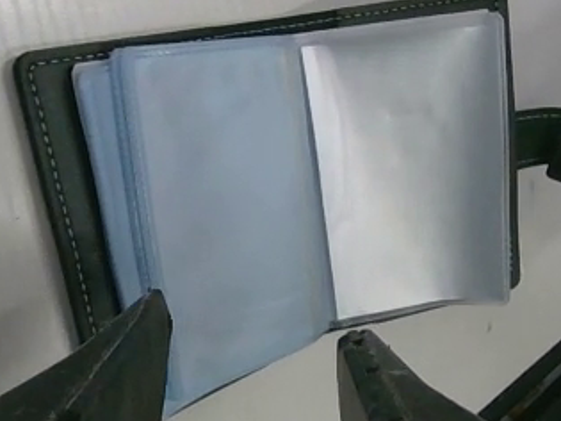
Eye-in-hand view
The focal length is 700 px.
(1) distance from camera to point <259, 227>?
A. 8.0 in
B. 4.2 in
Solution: A. 8.0 in
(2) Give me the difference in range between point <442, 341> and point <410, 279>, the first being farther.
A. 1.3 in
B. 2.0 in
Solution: B. 2.0 in
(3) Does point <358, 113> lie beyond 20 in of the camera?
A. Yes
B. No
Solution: B. No
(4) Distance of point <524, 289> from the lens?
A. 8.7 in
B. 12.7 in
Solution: B. 12.7 in
